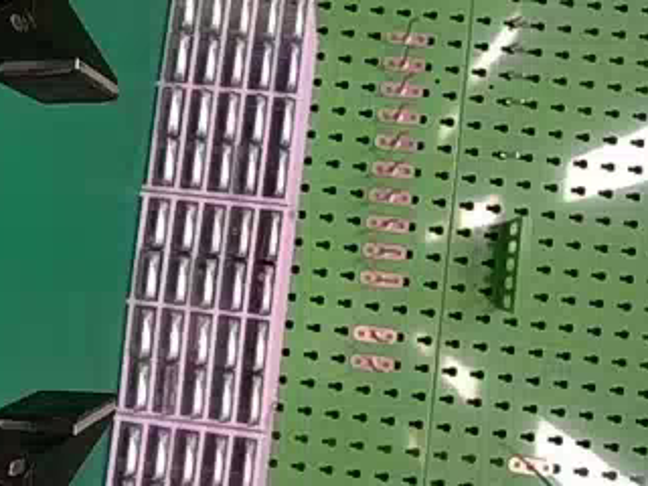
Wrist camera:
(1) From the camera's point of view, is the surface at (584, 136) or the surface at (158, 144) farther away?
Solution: the surface at (584, 136)
